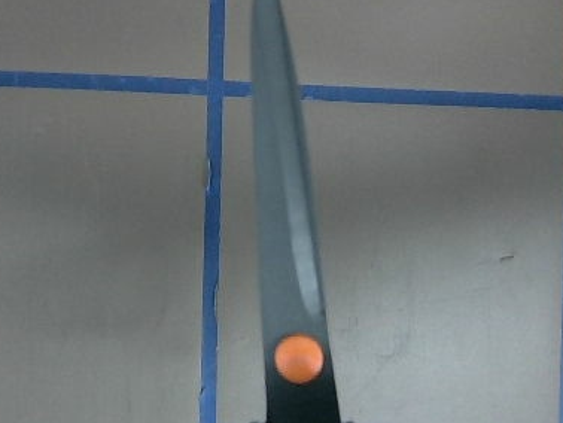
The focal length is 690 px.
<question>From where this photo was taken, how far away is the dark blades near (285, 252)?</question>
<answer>Around 153 millimetres.</answer>
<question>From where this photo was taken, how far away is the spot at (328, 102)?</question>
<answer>Around 445 millimetres.</answer>
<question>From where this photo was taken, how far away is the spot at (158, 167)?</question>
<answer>Around 429 millimetres.</answer>
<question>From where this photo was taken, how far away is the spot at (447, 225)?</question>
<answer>Around 457 millimetres.</answer>
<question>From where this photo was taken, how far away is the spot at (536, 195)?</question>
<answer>Around 465 millimetres.</answer>
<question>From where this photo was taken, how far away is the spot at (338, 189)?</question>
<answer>Around 446 millimetres.</answer>
